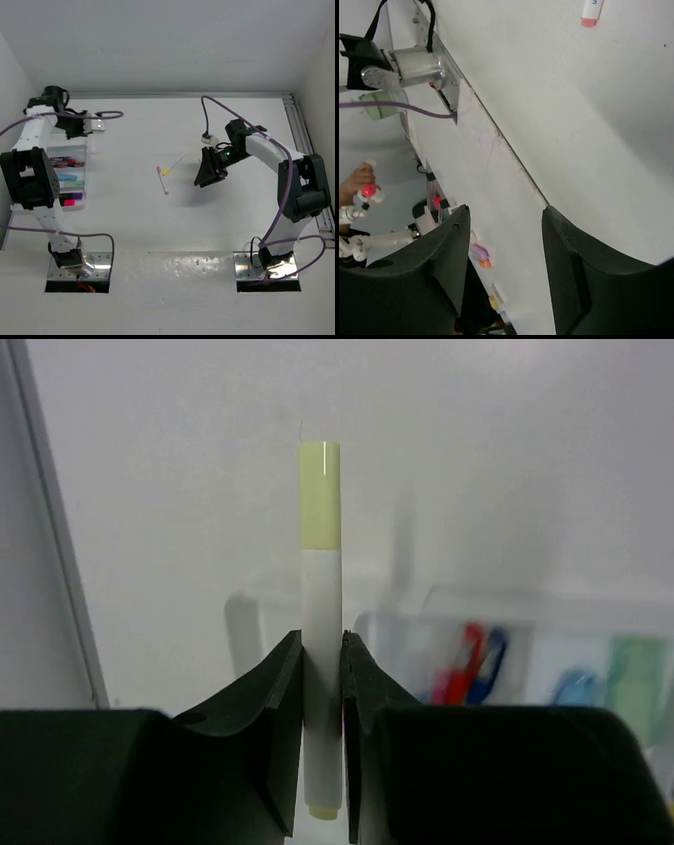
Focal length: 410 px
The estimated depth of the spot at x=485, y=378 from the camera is 21.5 cm.
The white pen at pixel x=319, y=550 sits 11.6 cm from the camera.
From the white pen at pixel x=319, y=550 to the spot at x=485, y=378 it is 16.4 cm.
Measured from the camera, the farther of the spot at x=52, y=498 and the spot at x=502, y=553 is the spot at x=52, y=498.
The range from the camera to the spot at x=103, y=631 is 39.9 cm.
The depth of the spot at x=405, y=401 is 23.3 cm.
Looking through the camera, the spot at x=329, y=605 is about 11.8 cm away.
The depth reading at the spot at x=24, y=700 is 42.1 cm.
